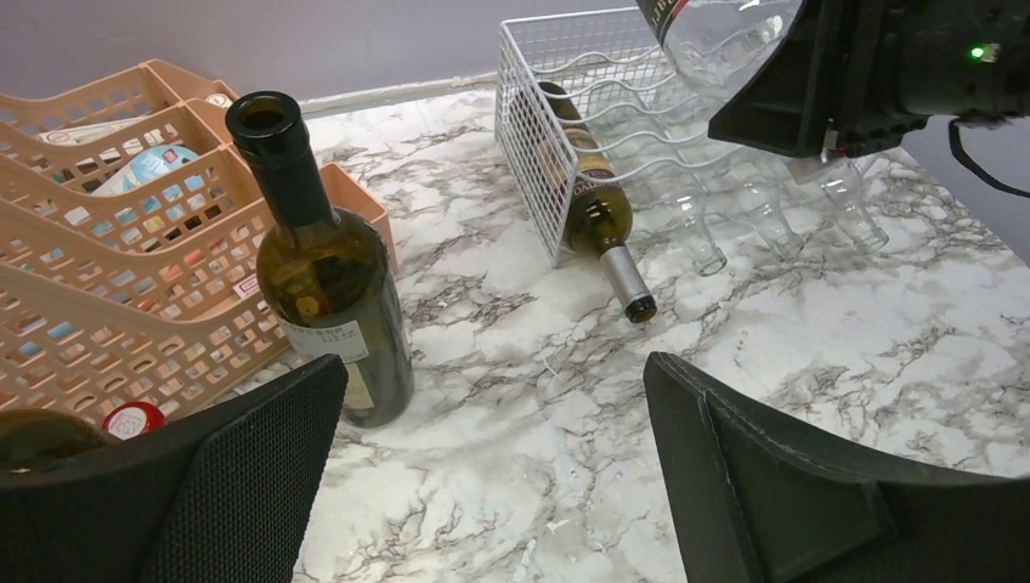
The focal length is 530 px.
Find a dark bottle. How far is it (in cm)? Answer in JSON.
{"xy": [323, 261], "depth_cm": 27.3}
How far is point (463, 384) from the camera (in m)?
0.47
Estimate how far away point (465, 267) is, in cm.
53.4
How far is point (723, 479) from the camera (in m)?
0.10
